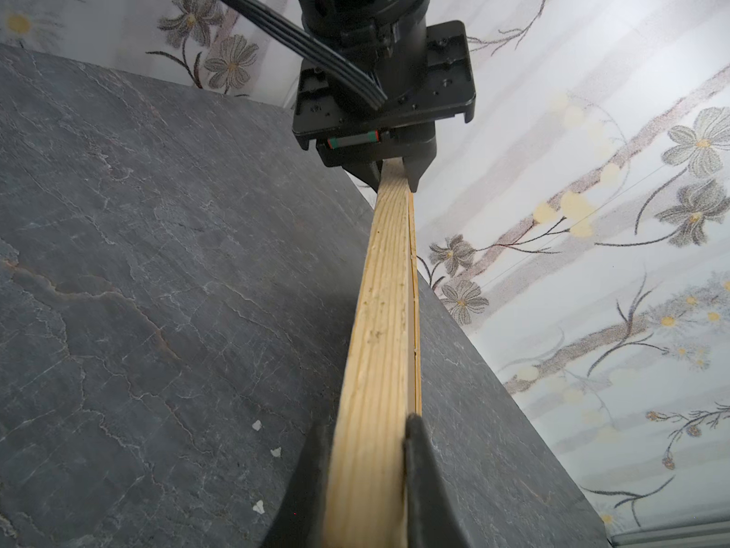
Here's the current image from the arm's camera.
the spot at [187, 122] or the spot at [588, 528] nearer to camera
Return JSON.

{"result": "spot at [187, 122]"}

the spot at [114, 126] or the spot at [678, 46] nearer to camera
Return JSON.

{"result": "spot at [114, 126]"}

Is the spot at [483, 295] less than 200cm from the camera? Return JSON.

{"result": true}

